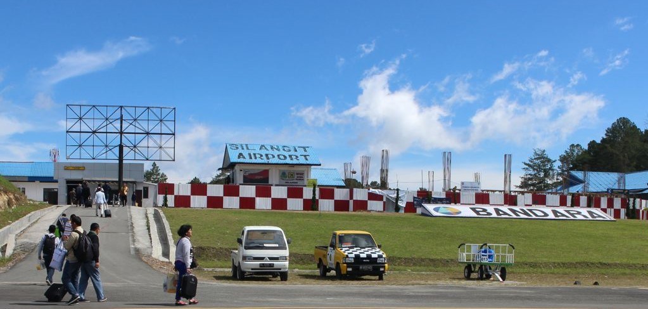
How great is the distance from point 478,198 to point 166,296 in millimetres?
39839

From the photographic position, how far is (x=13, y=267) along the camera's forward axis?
2023 cm

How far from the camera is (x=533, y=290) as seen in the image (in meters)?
17.8

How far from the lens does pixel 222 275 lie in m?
21.2

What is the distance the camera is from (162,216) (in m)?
32.4

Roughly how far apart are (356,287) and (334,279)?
3.52 meters

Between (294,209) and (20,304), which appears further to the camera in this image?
(294,209)

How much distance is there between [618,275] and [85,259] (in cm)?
1886

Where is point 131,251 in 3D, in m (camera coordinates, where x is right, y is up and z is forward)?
(-6.88, -3.46, 24.08)

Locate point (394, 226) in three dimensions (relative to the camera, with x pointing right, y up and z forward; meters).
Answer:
(3.59, -3.65, 34.41)

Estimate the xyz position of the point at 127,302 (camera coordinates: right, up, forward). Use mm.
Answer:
(-3712, -2793, 12703)

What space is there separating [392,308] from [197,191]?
1321 inches

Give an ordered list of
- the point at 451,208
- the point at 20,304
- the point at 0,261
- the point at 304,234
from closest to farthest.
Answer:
the point at 20,304
the point at 0,261
the point at 304,234
the point at 451,208

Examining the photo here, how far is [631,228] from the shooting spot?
3997 centimetres

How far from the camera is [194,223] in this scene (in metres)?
30.8

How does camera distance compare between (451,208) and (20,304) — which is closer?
(20,304)

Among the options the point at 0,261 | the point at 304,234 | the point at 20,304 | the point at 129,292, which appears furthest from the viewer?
the point at 304,234

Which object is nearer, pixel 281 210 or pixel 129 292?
pixel 129 292

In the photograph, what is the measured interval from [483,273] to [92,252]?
516 inches

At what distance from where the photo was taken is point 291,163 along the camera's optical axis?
6197 cm

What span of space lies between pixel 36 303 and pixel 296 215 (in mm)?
25553

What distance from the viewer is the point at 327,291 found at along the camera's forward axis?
52.9 feet

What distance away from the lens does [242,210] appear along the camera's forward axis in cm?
4091
